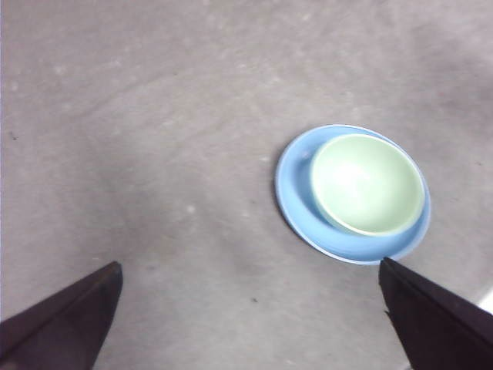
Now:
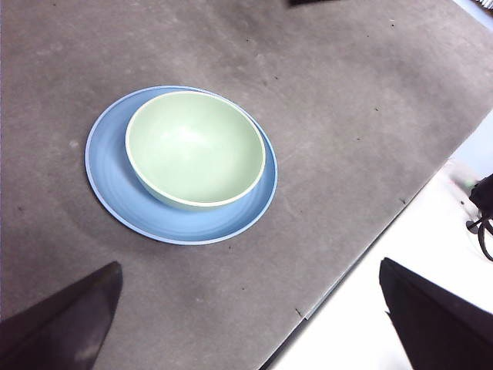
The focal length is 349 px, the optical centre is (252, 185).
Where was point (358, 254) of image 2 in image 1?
hidden
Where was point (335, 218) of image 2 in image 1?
hidden
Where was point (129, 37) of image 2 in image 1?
[235, 102]
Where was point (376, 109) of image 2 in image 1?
[478, 163]
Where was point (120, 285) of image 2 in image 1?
on the gripper
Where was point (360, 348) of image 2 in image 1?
out of view
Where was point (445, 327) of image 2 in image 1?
on the gripper
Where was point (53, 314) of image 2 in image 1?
on the gripper
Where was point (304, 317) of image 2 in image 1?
out of view
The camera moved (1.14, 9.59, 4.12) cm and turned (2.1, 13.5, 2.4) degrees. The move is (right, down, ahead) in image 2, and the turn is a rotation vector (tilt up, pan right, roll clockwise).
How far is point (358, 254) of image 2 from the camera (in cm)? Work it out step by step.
In image 1: hidden, so can't triangulate
Estimated depth ≈ 40.5 cm
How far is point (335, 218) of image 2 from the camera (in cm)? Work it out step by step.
In image 1: hidden, so can't triangulate
Estimated depth ≈ 42.1 cm
